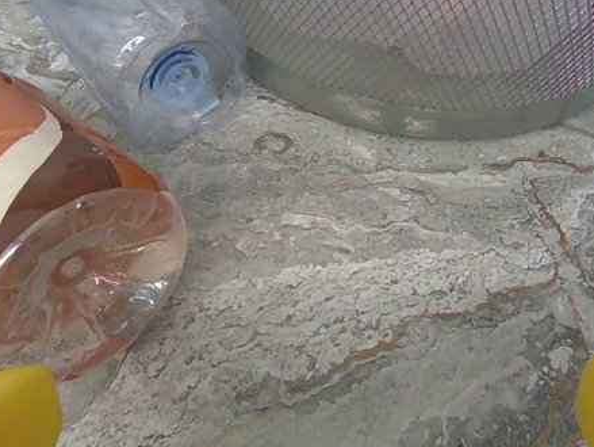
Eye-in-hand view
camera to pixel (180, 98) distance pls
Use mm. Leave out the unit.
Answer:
186
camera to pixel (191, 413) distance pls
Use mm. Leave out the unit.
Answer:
147
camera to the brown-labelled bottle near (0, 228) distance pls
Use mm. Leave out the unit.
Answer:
105
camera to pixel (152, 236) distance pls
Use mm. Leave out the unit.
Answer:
135
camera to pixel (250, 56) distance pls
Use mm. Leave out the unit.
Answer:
209
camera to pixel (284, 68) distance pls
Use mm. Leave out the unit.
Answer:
200
